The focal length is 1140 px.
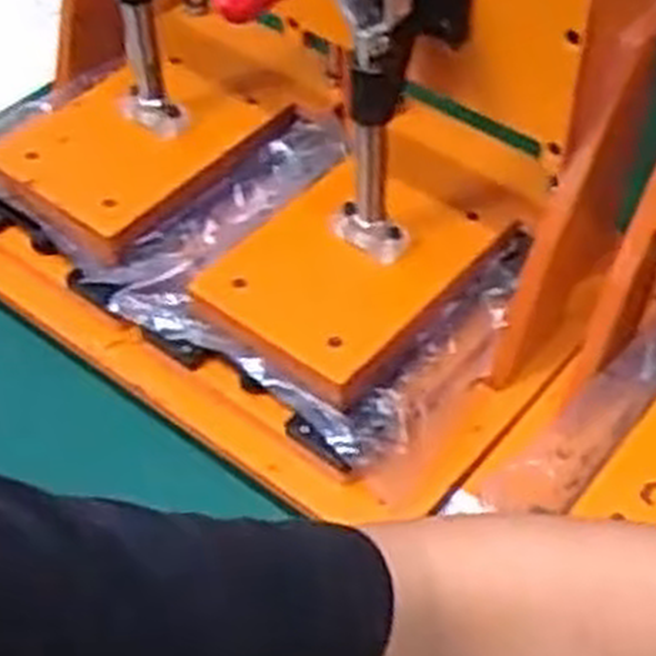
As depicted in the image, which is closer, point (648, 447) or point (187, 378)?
point (648, 447)

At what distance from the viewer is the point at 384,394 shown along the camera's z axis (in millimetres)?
567

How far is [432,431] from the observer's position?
1.878 ft

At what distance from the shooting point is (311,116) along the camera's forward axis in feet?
2.247

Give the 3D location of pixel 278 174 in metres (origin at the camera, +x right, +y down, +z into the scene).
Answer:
(-0.028, -0.089, 0.672)

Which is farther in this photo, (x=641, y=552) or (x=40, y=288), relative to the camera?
(x=40, y=288)

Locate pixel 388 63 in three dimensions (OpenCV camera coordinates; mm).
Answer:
(28, -119, 522)

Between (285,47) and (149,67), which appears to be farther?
(285,47)

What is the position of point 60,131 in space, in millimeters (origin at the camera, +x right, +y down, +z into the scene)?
(-153, -112, 665)

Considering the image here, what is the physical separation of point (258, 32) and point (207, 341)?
0.777ft

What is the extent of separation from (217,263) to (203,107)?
0.398ft

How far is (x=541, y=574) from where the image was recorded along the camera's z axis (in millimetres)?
356

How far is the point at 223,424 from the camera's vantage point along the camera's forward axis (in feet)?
1.929

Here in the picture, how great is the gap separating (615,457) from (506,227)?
0.505 ft

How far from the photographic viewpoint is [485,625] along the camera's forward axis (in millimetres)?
357

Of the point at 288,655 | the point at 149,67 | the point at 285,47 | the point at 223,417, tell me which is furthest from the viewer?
the point at 285,47

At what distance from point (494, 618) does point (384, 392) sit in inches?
8.67

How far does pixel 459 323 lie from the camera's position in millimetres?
603

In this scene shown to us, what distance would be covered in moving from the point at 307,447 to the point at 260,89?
0.247 meters

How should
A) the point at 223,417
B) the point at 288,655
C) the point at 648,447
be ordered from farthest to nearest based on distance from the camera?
the point at 223,417, the point at 648,447, the point at 288,655

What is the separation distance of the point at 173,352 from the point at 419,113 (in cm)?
20.4

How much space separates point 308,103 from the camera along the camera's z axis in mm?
684

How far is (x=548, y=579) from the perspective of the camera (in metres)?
0.355
